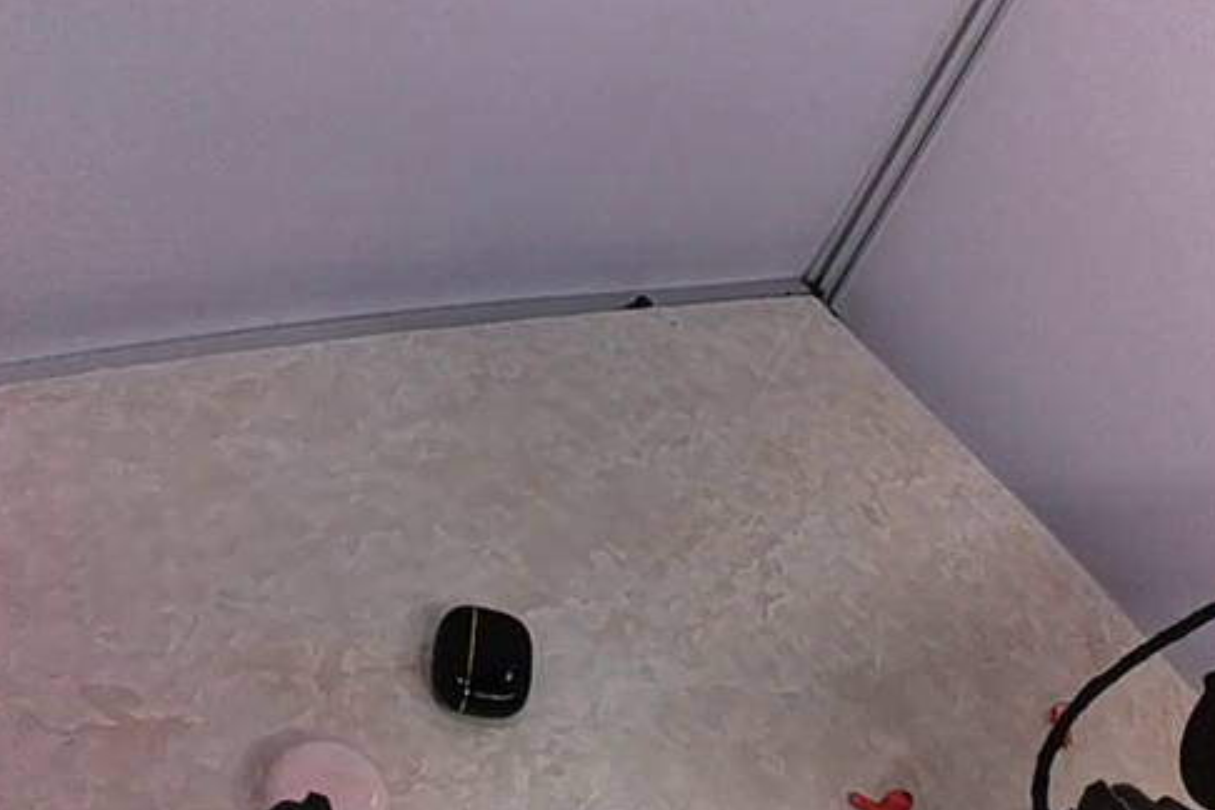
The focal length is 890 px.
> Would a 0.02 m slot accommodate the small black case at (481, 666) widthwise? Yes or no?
No.
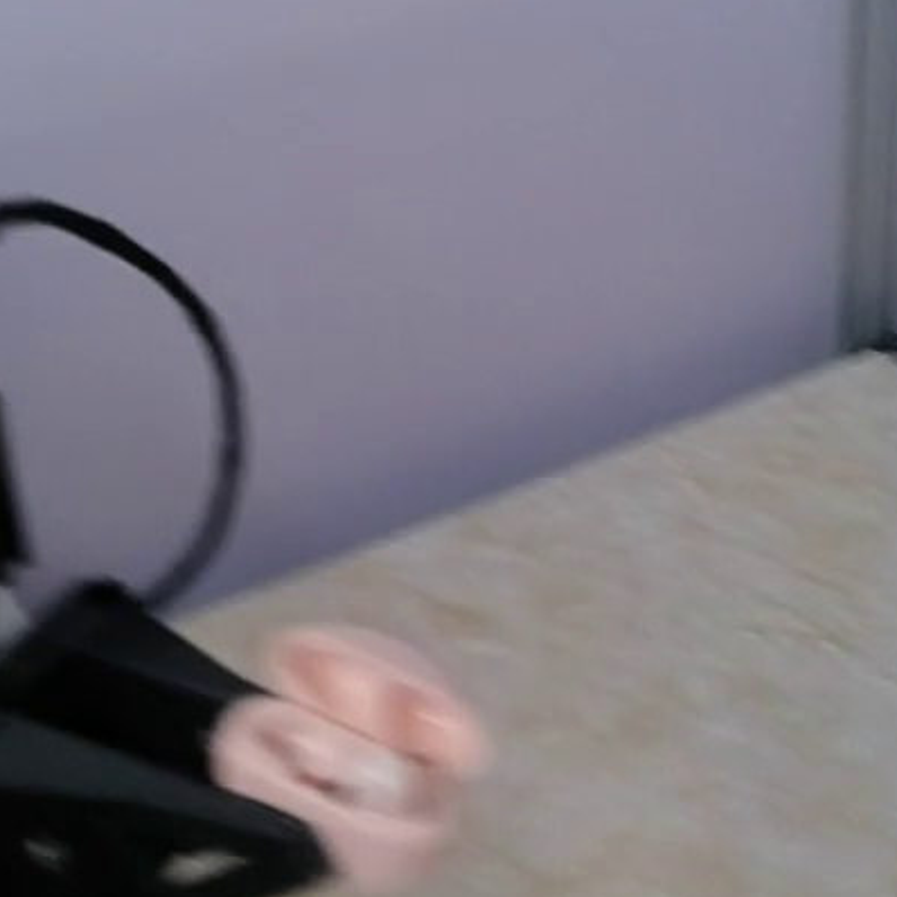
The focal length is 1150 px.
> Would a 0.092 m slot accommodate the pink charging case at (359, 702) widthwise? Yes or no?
Yes.
